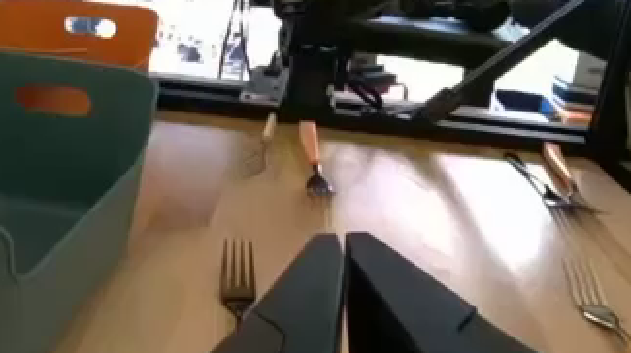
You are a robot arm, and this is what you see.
Question: Fingertips to the fork located at (x=598, y=315), what's the distance?
Answer: Something like 40.1 centimeters.

